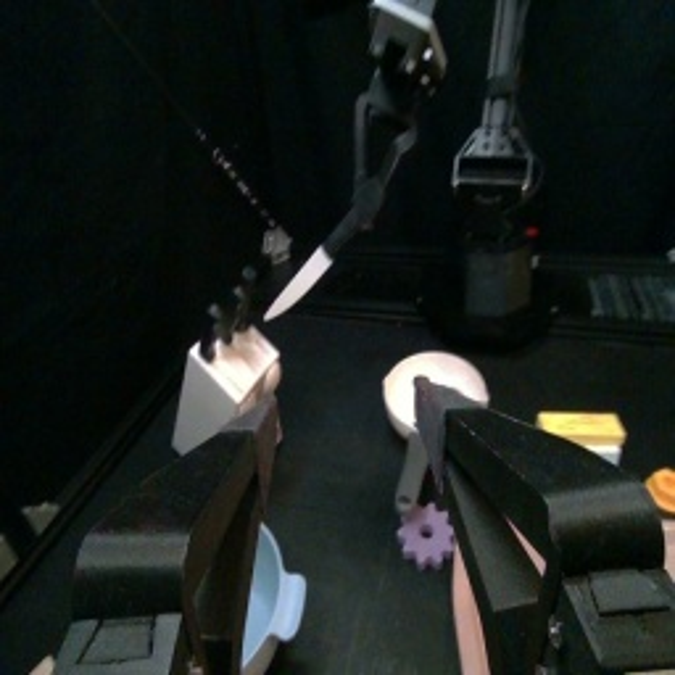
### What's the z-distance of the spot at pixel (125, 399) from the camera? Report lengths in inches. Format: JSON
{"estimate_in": 22.0}

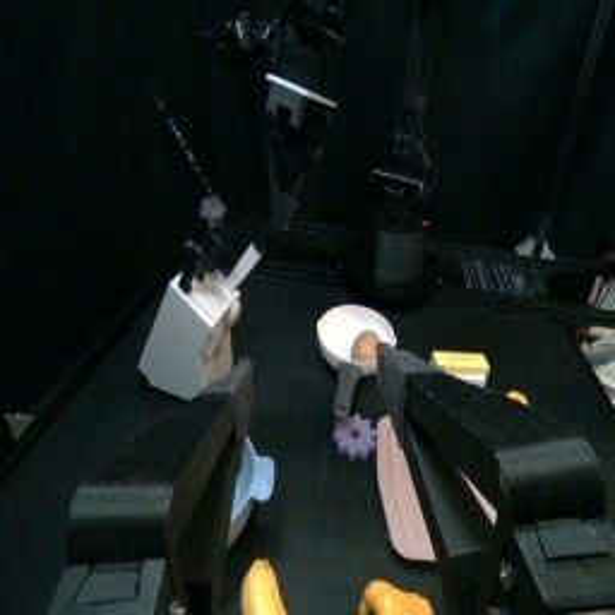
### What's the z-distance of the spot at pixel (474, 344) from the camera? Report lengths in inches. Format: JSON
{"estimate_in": 25.4}

